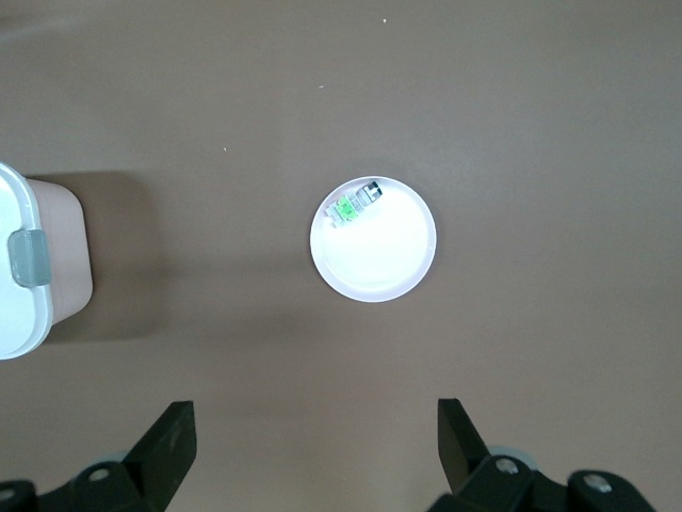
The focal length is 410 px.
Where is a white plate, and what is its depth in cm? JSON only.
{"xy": [373, 258], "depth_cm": 62.4}
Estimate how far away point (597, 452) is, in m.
0.663
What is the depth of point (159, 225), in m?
0.622
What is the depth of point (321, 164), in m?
0.611
